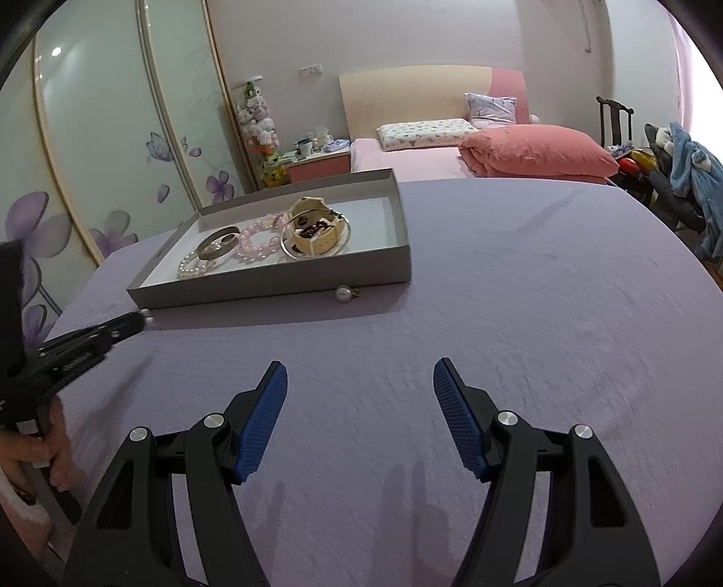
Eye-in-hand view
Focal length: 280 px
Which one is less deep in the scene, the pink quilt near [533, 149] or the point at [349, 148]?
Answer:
The pink quilt near [533, 149]
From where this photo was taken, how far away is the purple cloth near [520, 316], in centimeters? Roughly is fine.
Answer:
18 centimeters
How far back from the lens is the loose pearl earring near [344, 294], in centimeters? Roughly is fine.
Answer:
22 centimeters
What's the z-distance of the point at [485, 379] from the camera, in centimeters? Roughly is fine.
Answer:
15 centimeters
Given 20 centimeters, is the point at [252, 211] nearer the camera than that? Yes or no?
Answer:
No
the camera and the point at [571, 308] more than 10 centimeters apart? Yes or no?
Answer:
Yes
